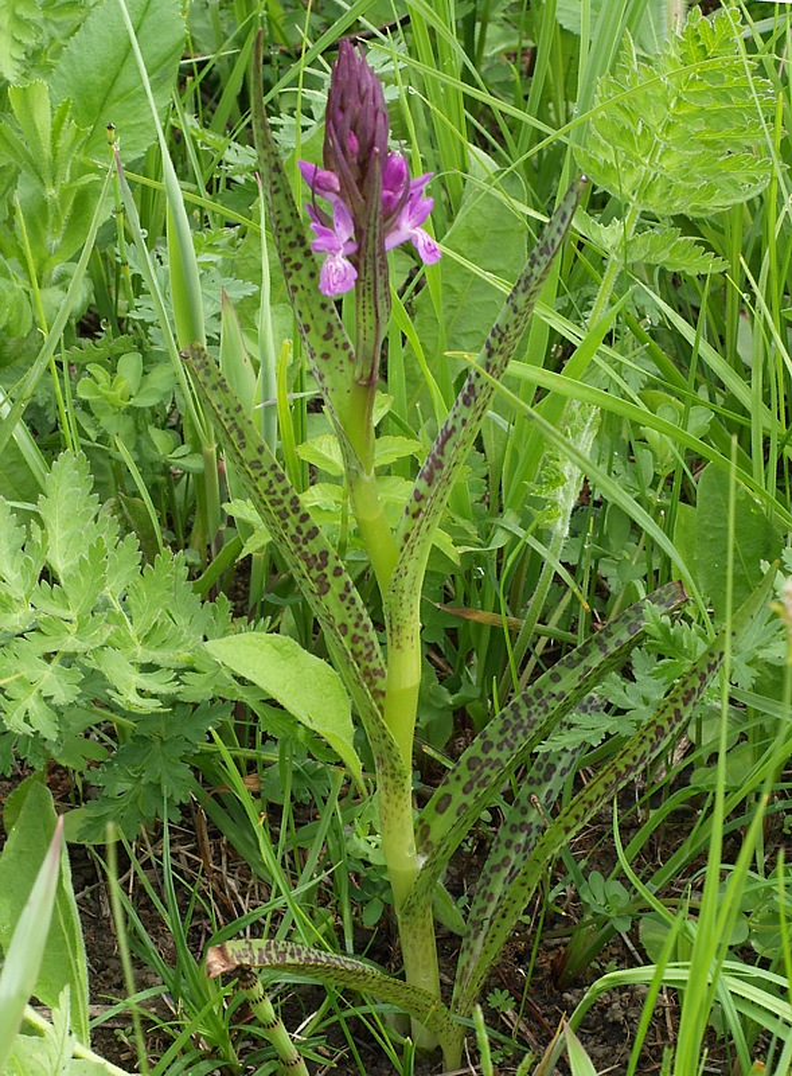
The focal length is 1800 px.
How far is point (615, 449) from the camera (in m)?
0.596
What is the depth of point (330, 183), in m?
0.388
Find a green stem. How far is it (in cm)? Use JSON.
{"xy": [404, 803], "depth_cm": 45.3}
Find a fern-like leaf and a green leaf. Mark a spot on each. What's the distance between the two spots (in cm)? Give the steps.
Fern-like leaf: pixel (681, 124), depth ≈ 48.5 cm
Green leaf: pixel (308, 562), depth ≈ 42.3 cm
Difference in the image plane ≈ 15.3 cm
Depth difference = 48.5 - 42.3 = 6.2 cm
Straight-line distance = √(difference in the image plane² + depth difference²) = √(15.3² + 6.2²) = 16.5 cm
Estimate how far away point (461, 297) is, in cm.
61.2
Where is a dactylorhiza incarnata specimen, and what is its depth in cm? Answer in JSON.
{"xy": [362, 183], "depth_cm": 39.2}
